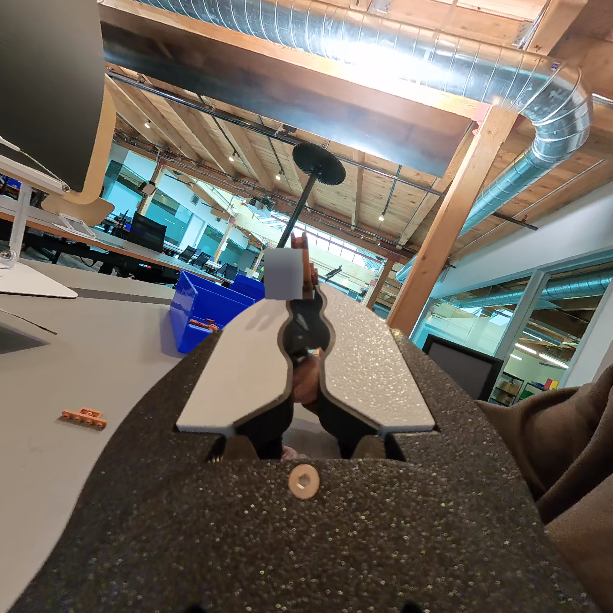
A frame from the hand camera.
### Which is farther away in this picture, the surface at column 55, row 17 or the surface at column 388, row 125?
surface at column 388, row 125

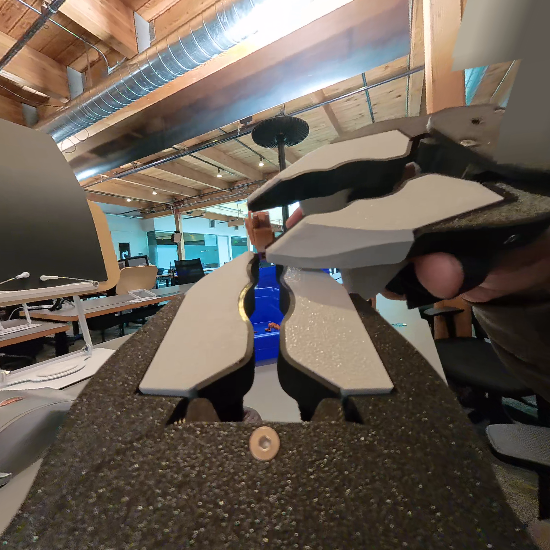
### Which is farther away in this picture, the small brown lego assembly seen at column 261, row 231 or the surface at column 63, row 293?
surface at column 63, row 293

